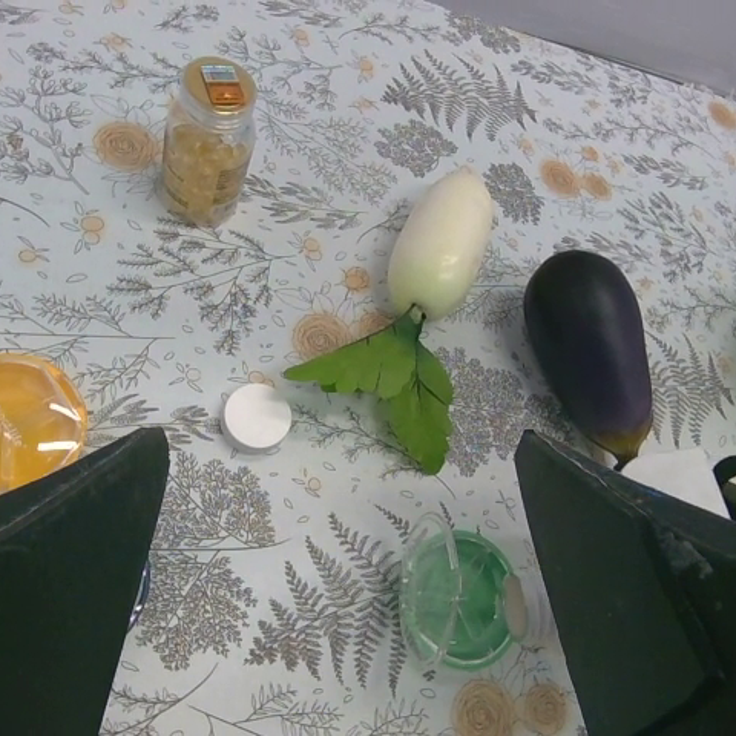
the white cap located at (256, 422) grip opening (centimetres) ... 4
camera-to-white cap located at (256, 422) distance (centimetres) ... 34
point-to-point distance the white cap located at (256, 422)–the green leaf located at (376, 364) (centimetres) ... 8
